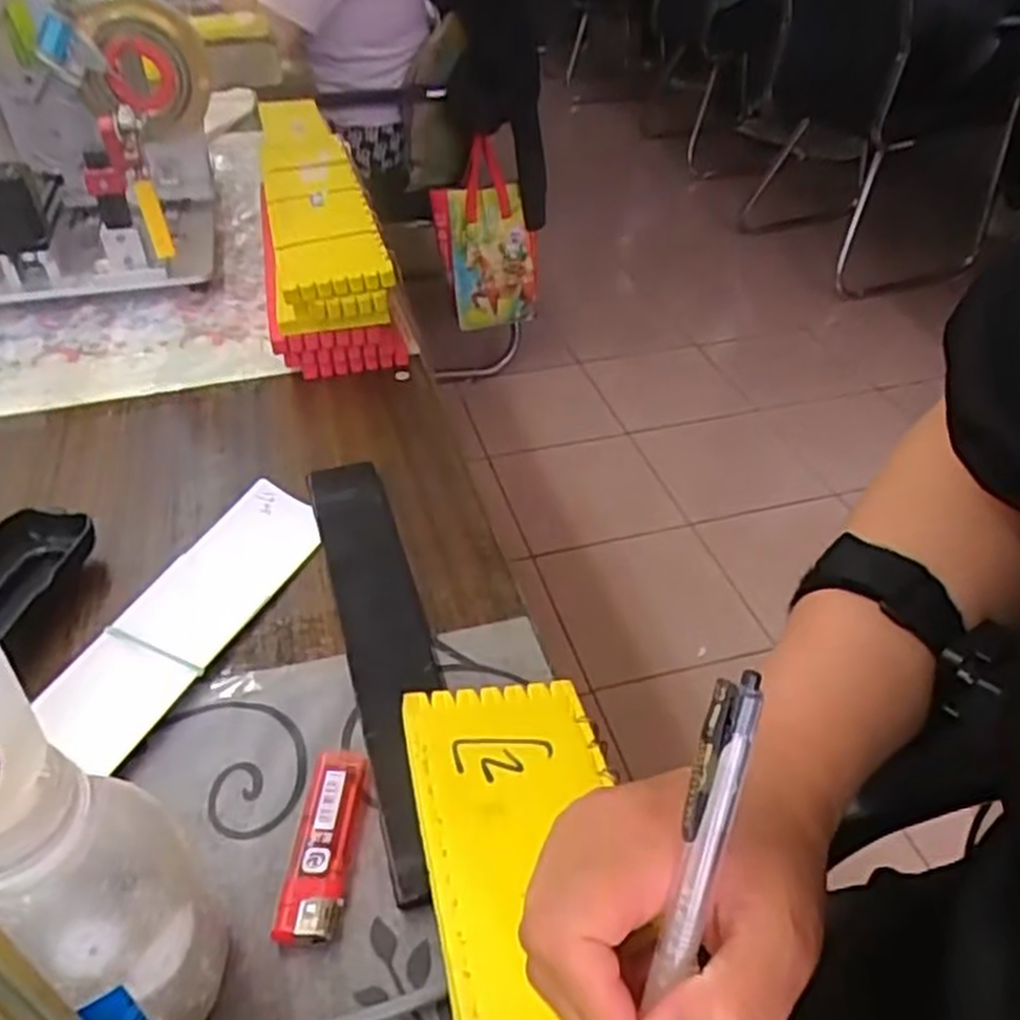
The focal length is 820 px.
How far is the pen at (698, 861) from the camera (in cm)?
23.4
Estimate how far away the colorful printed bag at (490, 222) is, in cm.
171.5
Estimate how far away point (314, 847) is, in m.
0.328
